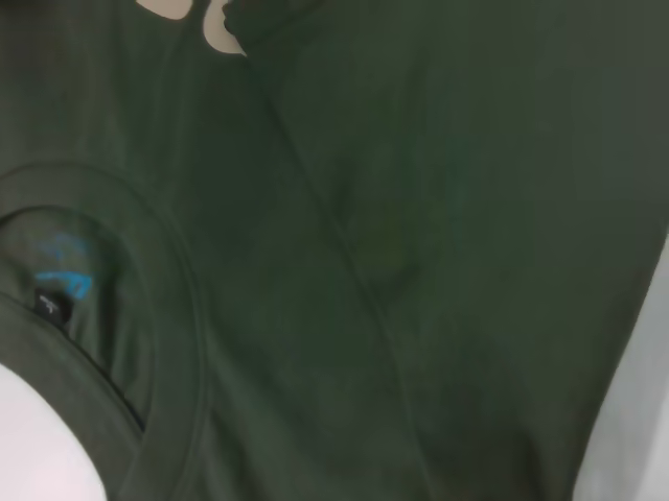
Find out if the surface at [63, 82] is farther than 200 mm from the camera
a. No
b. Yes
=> b. Yes
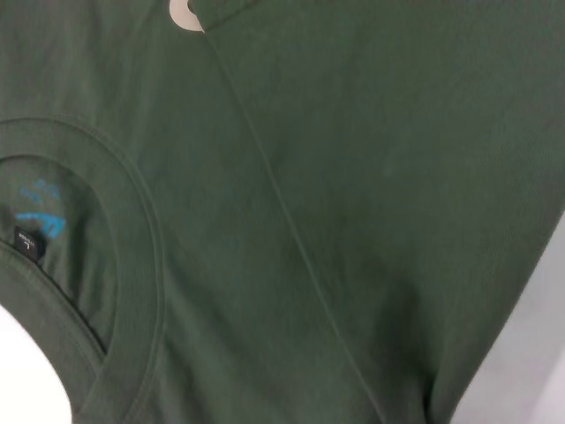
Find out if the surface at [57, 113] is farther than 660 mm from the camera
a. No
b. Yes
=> a. No
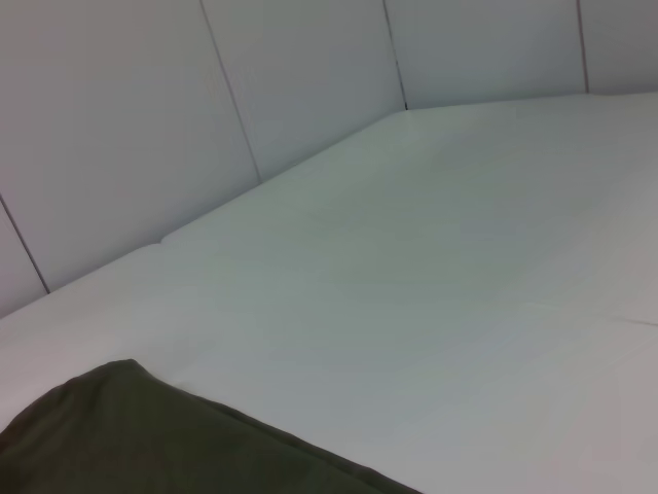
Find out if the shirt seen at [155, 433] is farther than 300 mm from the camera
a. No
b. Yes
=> b. Yes
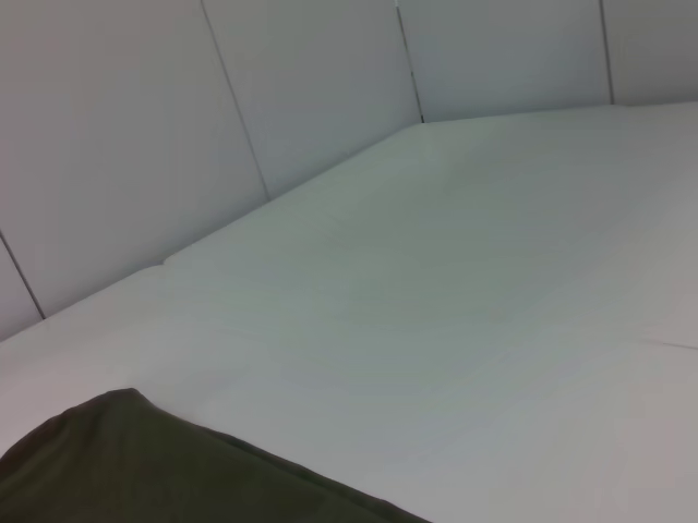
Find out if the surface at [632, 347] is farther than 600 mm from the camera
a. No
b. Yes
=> a. No
